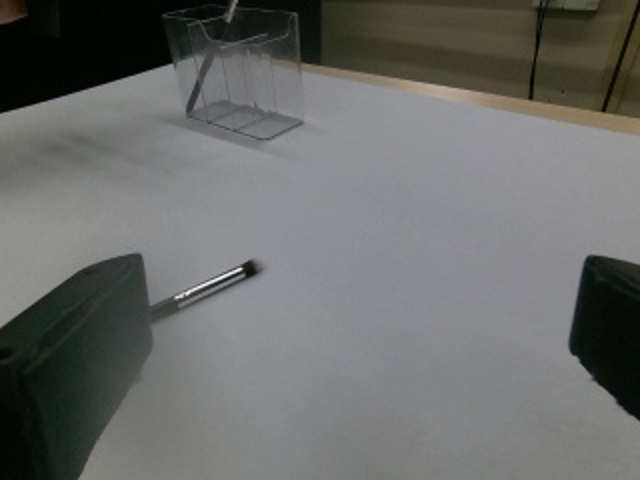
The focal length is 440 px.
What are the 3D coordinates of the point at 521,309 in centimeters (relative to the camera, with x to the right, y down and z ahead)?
(10.0, 3.4, 21.7)

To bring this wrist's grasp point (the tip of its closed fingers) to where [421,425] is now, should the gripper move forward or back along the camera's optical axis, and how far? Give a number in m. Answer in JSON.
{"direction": "forward", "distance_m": 0.058}

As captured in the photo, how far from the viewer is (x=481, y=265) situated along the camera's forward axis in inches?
9.67

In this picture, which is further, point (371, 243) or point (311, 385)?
point (371, 243)

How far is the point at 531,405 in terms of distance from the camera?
6.86 inches

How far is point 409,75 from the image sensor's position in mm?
1623

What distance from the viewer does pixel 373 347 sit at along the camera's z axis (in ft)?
0.668

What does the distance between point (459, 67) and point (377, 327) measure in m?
1.507

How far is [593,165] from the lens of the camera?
331mm

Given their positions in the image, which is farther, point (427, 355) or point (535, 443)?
point (427, 355)

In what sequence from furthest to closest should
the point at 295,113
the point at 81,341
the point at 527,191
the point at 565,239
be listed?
the point at 295,113
the point at 527,191
the point at 565,239
the point at 81,341

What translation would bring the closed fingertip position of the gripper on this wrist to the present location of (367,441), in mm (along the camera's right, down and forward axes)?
(9, 71, 54)

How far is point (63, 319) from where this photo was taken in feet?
0.207

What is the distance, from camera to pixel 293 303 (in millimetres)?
230

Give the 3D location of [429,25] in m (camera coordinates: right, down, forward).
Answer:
(0.375, -0.740, 1.489)

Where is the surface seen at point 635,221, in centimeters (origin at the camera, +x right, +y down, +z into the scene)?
(19.7, -1.2, 27.0)

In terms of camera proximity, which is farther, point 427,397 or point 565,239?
point 565,239

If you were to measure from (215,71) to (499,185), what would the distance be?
10.39 inches

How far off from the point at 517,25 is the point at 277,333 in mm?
1466

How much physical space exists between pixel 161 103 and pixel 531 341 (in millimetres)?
466

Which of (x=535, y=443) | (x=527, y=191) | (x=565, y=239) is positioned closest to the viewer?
(x=535, y=443)

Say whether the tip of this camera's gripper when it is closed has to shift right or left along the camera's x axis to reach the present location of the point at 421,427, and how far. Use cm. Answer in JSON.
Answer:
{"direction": "right", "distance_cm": 3.1}

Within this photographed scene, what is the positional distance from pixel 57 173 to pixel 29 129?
0.475 feet

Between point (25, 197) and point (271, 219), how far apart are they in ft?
0.676

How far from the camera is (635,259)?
0.789ft

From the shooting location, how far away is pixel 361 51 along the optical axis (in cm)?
168.7

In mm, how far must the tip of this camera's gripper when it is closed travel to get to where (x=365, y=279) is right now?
131
